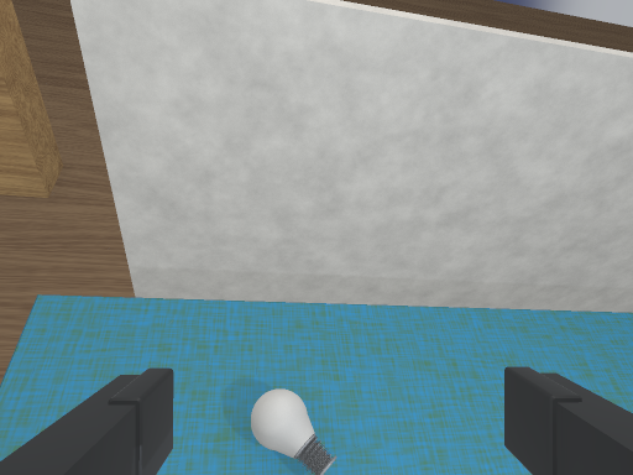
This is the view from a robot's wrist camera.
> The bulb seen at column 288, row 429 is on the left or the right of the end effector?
Left
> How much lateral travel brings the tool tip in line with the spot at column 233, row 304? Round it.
Left: 4 inches
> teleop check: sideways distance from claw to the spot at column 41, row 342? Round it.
Left: 10 inches
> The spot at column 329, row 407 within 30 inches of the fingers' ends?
Yes
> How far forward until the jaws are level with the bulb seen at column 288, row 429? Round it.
9 inches
